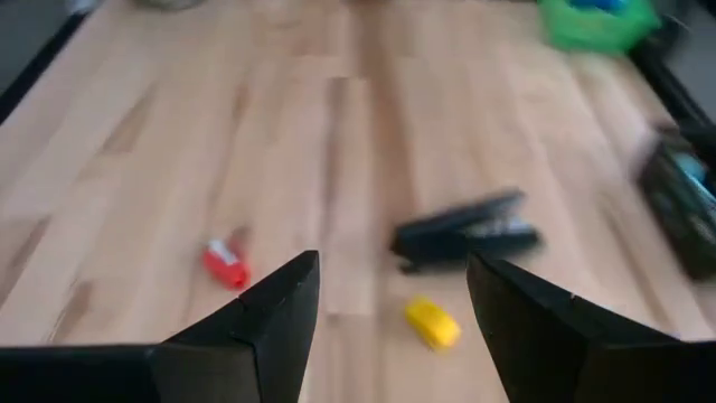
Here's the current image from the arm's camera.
1. Checking alignment with the black stapler at pixel <481, 227>: does the arm go left or right?
My answer: right.
2. How far ahead along the tool axis is the black stapler at pixel <481, 227> from the TCP? (in centimetres)
17.4 cm forward.
